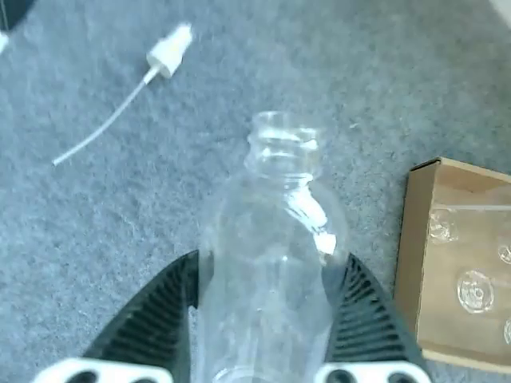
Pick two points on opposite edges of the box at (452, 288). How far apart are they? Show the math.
True size: about 15.0 cm
Edge pixels: (452, 160), (452, 363)
Size in pixels = 363 - 160 = 203 px
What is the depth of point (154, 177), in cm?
27.7
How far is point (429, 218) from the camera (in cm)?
27.7
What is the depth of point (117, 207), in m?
0.27
